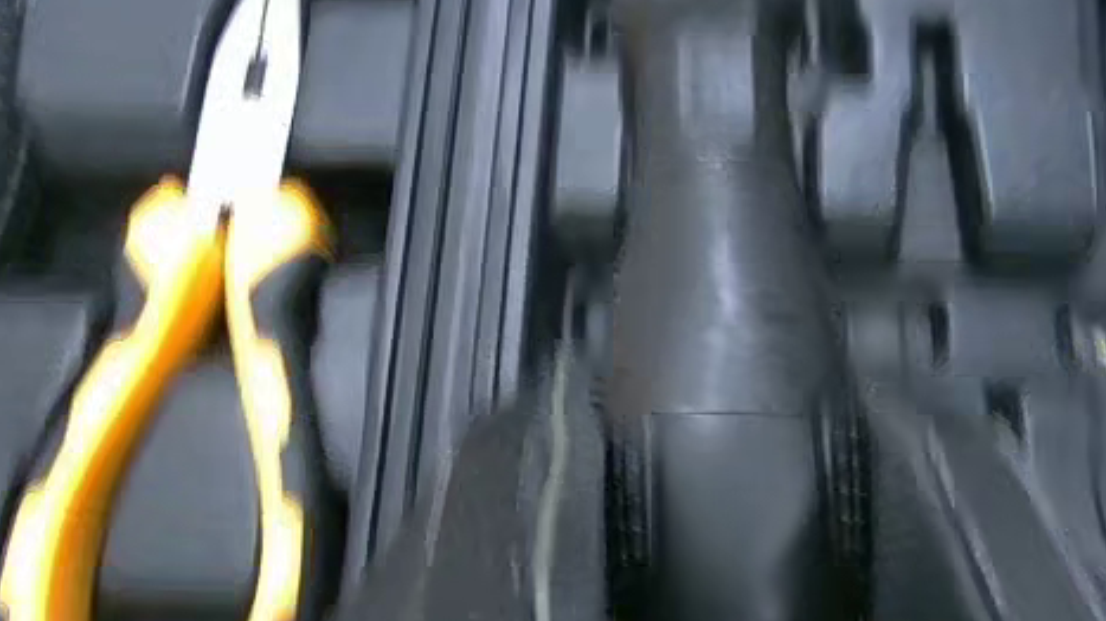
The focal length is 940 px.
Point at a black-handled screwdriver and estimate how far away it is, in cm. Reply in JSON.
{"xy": [737, 529], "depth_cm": 7.3}
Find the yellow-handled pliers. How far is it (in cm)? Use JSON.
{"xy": [242, 235], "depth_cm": 15.0}
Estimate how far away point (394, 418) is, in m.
0.137
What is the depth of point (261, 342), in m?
0.143
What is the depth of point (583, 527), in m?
0.068
